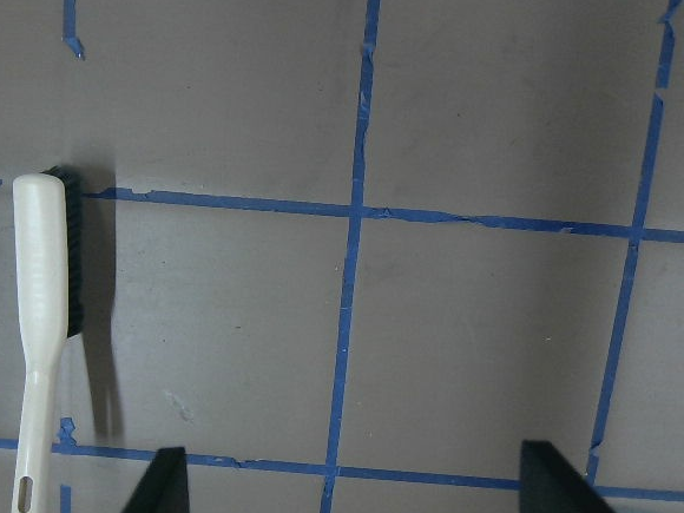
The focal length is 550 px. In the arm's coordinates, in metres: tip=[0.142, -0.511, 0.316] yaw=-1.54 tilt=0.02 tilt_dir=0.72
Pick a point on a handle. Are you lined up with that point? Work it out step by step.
Handle: pixel (38, 412)
Going straight down, the gripper lands at: (328, 290)
Error right in the picture ~ -0.230 m
Error up in the picture ~ -0.081 m
Picture right, in the arm's axes = (cos(yaw), sin(yaw)) = (cos(-1.54), sin(-1.54)) = (0.031, -1.000)
Picture up, in the arm's axes = (-sin(yaw), cos(yaw)) = (1.000, 0.031)
Move = error right * picture right + error up * picture up = -0.230 * (0.031, -1.000) + (-0.081) * (1.000, 0.031) = (-0.088, 0.227) m
Target = tip + move = (0.142, -0.511) + (-0.088, 0.227) = (0.054, -0.284) m
Distance to move = sqrt((-0.088)**2 + 0.227**2) = 0.243 m
Lined up (within 0.02 m)? 0.243 >= 0.02, so no
